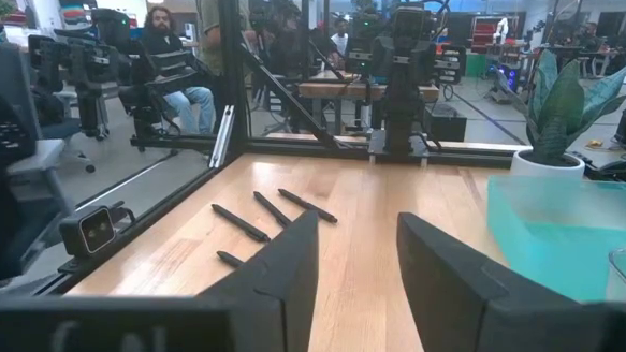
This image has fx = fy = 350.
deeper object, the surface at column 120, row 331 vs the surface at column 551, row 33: the surface at column 551, row 33
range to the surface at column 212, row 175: 66.0 centimetres
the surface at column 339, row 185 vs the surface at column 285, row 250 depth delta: 52.9 centimetres
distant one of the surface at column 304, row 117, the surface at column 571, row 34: the surface at column 571, row 34
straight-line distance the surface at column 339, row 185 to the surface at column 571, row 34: 420.2 centimetres
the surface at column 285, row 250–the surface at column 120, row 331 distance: 4.6 centimetres
